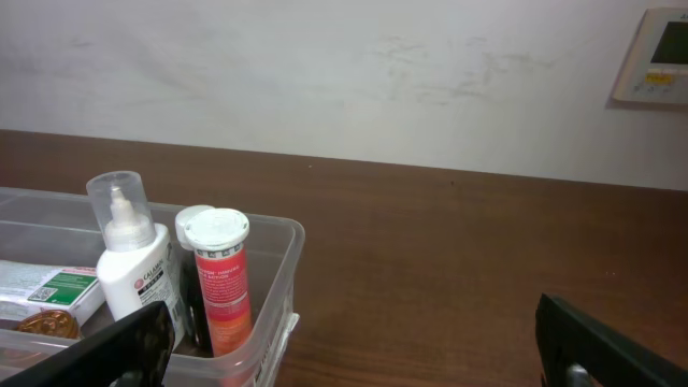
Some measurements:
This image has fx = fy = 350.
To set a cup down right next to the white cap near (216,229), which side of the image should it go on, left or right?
left
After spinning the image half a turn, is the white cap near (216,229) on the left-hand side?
no
